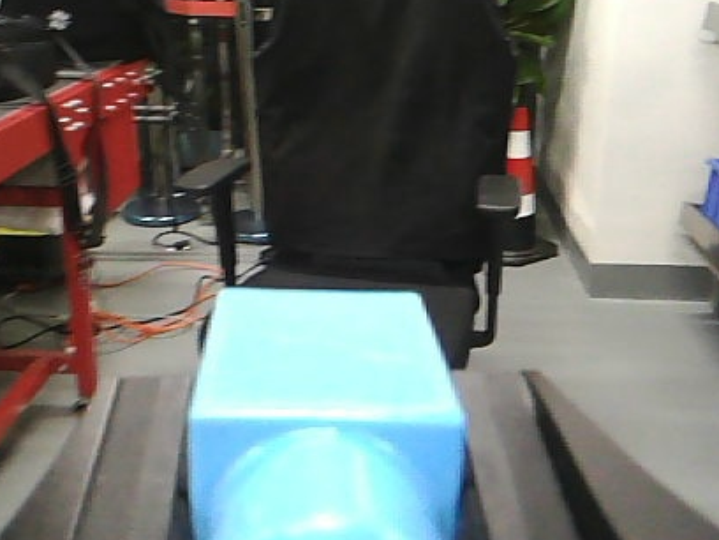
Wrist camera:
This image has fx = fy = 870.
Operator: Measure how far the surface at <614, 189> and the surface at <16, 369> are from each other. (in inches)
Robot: 65.6 in
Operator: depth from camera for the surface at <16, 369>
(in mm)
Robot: 2084 mm
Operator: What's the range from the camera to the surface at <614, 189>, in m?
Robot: 2.521 m
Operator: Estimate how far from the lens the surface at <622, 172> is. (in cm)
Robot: 249.5 cm
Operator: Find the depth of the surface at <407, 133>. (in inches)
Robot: 71.4 in
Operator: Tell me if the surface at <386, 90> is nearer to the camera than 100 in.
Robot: yes
